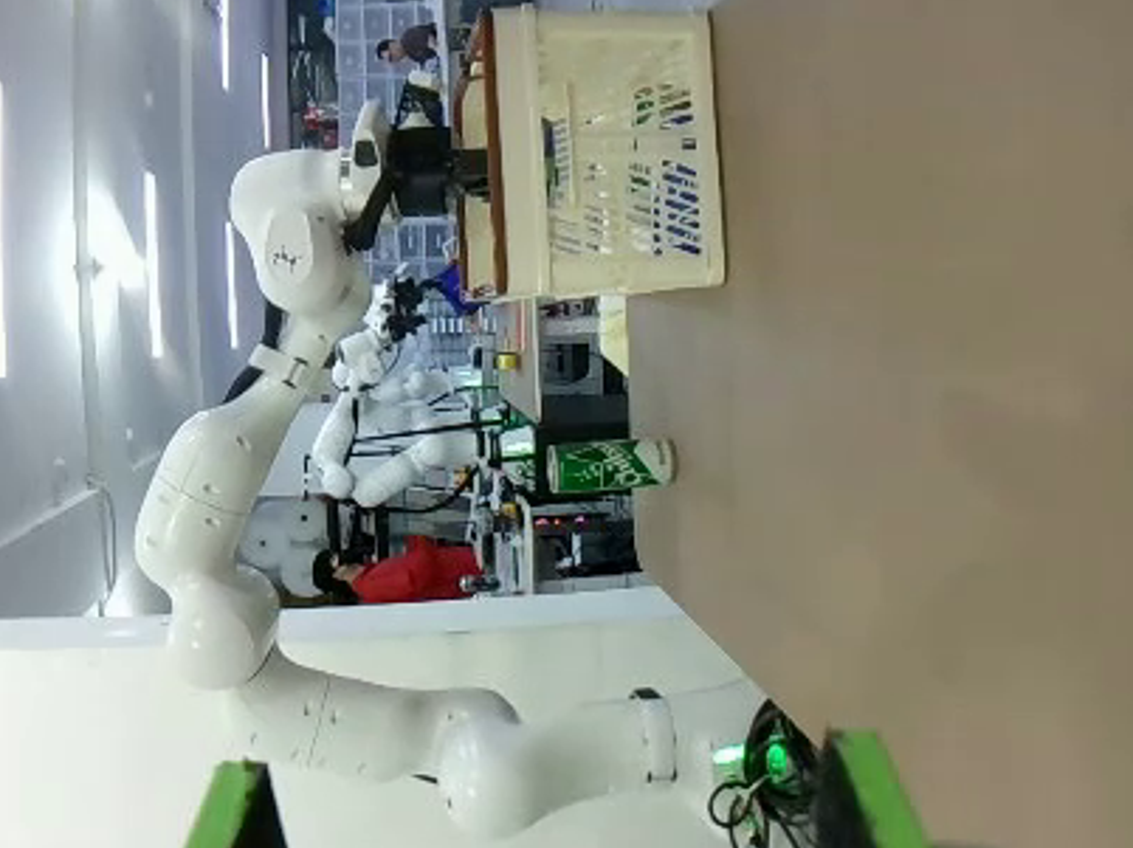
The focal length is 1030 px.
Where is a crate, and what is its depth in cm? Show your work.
Location: (604, 97)
Edge pixels: (502, 154), (713, 144)
Size in pixels = sqrt((713 - 502)^2 + (154 - 144)^2) = 211 px
Real size ≈ 17.5 cm
Depth = focal length * real size / size in pixels = 1030 * 17.5 / 211 = 85.4 cm
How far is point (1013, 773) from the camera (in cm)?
44.3
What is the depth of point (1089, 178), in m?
0.354
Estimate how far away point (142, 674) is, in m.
1.520
